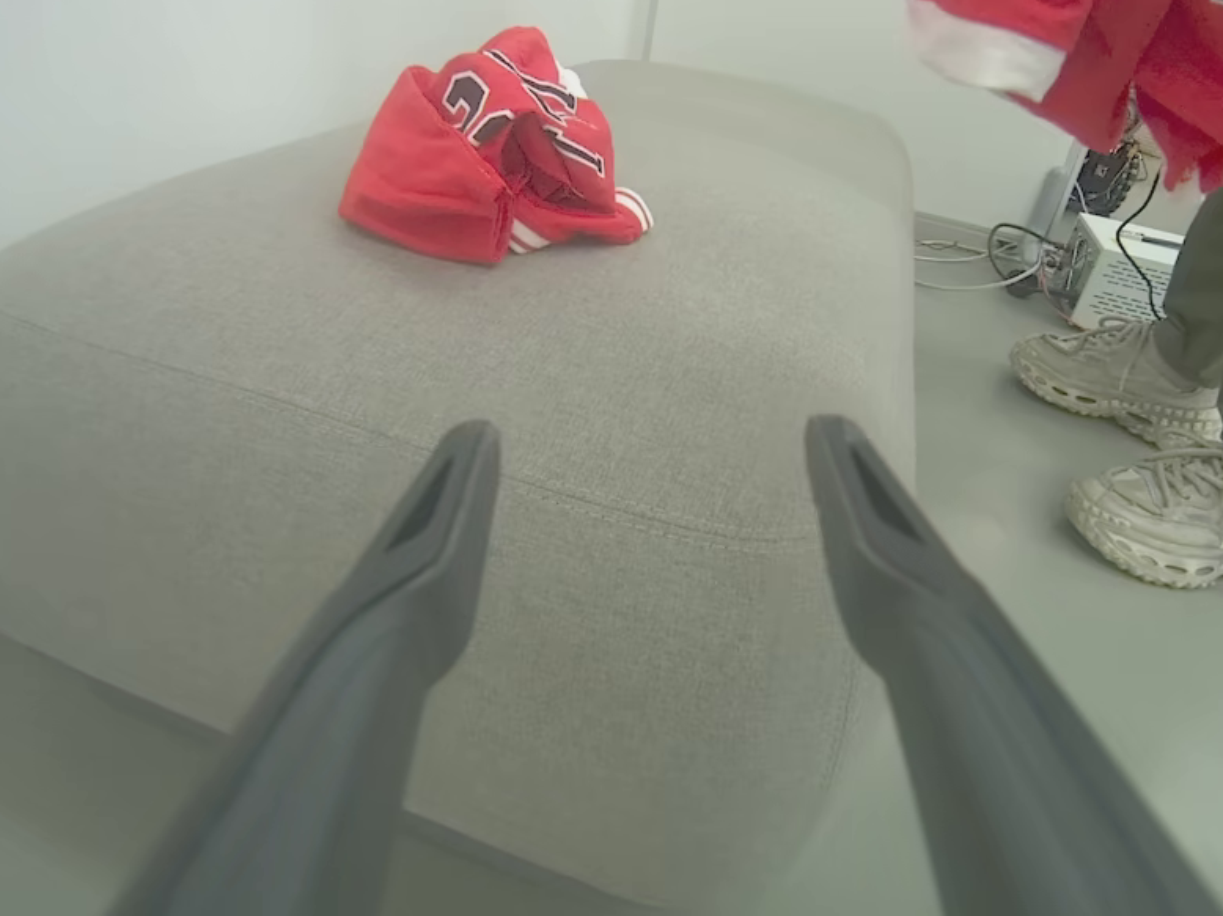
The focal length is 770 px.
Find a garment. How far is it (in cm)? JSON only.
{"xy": [480, 183], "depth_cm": 37.9}
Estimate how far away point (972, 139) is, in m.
1.56
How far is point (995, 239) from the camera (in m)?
1.70
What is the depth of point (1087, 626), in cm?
77.9
